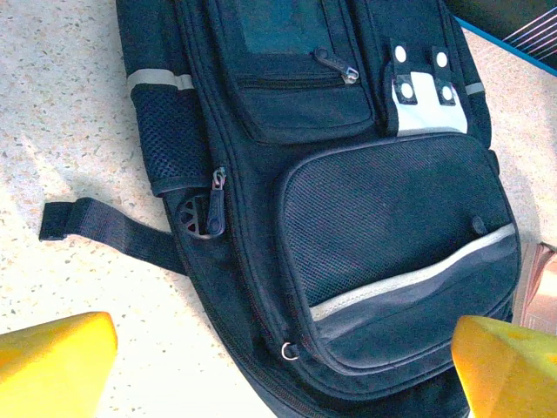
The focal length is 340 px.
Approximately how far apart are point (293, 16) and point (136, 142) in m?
0.155

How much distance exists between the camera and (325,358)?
8.41 inches

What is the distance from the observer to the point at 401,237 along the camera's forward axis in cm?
25.2

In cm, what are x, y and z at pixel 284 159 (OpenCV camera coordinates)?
(0.4, -3.4, 23.8)

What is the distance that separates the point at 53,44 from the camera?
243mm

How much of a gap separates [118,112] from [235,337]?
0.186 meters

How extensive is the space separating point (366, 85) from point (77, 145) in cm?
22.4

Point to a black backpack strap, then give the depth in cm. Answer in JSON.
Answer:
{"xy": [104, 228], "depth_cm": 21.5}

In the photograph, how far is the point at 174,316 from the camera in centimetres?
24.9

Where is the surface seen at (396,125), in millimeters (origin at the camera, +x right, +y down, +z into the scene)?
(98, -68, 279)

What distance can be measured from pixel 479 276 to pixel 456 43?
0.251 m

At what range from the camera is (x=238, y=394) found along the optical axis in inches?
10.25

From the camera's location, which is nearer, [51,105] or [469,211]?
[51,105]

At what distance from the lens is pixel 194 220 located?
22.3cm

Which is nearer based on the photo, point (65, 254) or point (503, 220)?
point (65, 254)

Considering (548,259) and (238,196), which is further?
(548,259)

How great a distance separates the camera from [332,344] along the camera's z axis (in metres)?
0.219

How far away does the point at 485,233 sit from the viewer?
0.291 metres
